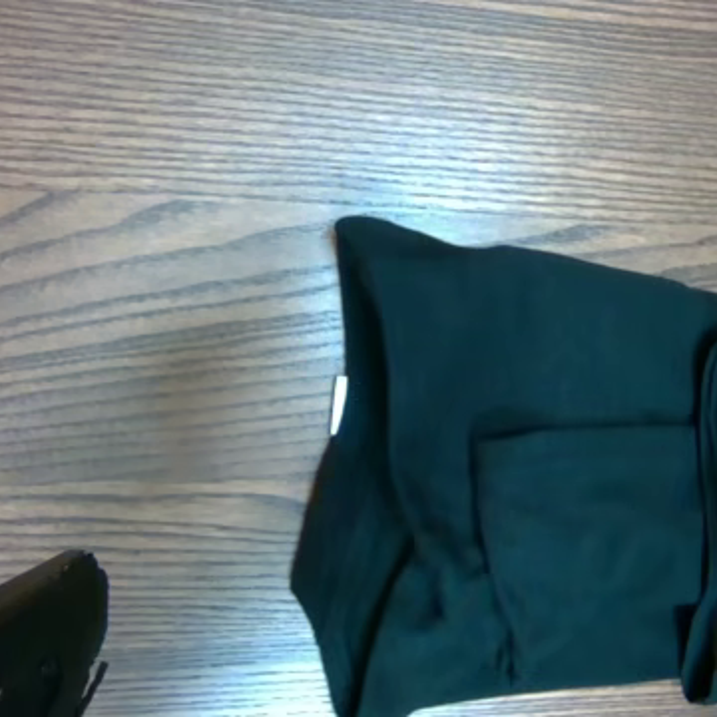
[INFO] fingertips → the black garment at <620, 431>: 0.22 meters.
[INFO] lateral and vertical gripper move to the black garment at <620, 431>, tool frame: 0.09 meters to the right / 0.09 meters down.
